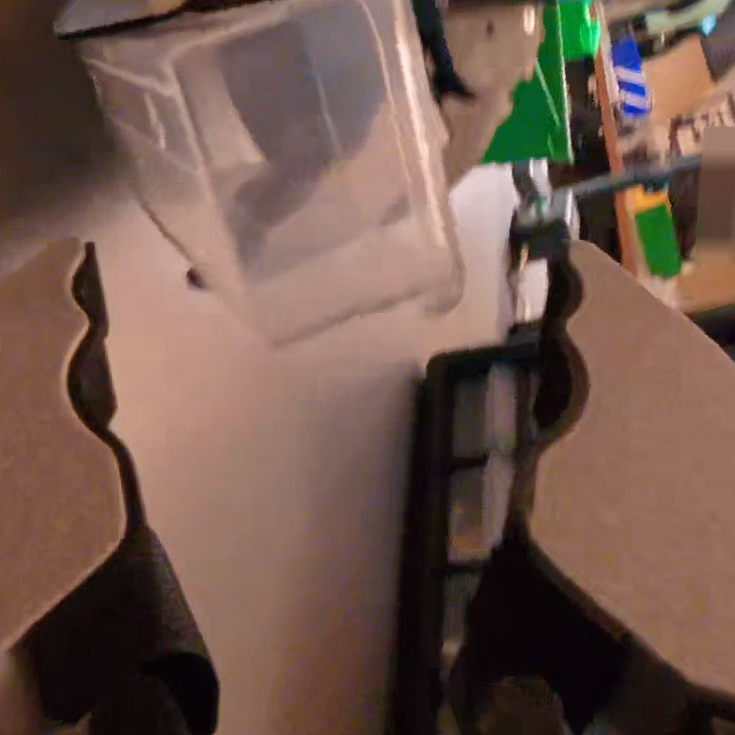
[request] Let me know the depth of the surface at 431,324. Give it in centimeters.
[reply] The surface at 431,324 sits 52.5 centimetres from the camera.
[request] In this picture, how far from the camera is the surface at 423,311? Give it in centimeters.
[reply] Looking through the camera, the surface at 423,311 is about 51.0 centimetres away.
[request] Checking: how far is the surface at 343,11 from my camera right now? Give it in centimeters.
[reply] The distance from the camera to the surface at 343,11 is 11.0 centimetres.
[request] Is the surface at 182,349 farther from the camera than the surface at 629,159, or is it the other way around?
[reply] Comparing the surface at 182,349 with the surface at 629,159, the object at greater depth is the surface at 629,159.
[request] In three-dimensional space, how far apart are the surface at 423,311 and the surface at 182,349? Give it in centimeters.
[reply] The 3D distance between the surface at 423,311 and the surface at 182,349 comes to 26.4 centimetres.
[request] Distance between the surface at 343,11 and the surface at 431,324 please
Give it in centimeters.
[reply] As the crow flies, the surface at 343,11 to the surface at 431,324 is 41.8 centimetres.
